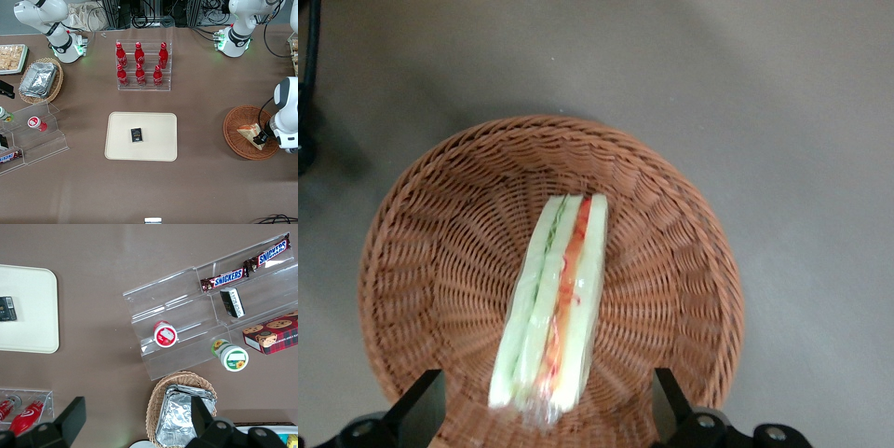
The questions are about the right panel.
[request] Which object, the sandwich located at 555,299 or the basket located at 670,280, has more distance to the camera?
[reply] basket
[request] Say how far pixel 463,244 is from the sandwich located at 555,299. Answer in millimeters.
[reply] 126
[request] Please report the distance between the lens and pixel 565,112. Answer in millimeters.
[reply] 299
[request] Using depth, how far is the basket located at 670,280 from pixel 367,272? Answer in millimeters.
[reply] 239
[request] Determine the distance from pixel 342,62 to pixel 565,112. Answer in millimeters.
[reply] 205
[request] Need depth of pixel 367,272 from the camera. Answer in millimeters.
[reply] 282
[request] Tell me how far into the scene pixel 463,244 sits, measured from the camera. Answer in millimeters.
[reply] 304
[request] distance from camera to pixel 477,82? Answer in millimeters.
[reply] 305
